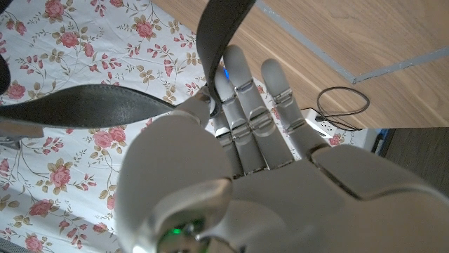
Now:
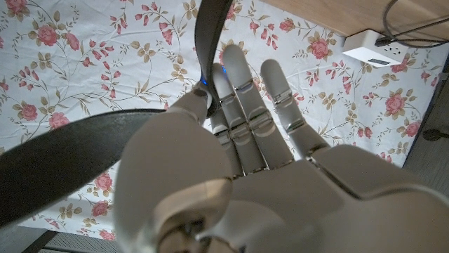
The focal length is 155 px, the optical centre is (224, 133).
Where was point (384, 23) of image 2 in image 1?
[318, 106]
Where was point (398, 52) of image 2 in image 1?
[330, 129]
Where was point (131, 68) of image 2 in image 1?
[130, 83]
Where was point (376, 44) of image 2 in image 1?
[315, 119]
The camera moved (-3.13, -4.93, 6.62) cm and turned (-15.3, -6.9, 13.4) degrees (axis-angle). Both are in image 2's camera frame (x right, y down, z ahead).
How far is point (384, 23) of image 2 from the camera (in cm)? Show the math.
Same point in image 1: (318, 106)
Lens distortion: small, but non-square pixels can throw off triangulation
Depth ≈ 29.9 cm
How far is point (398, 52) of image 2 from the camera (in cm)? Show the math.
Same point in image 1: (330, 129)
Lens distortion: small, but non-square pixels can throw off triangulation
Depth ≈ 35.4 cm
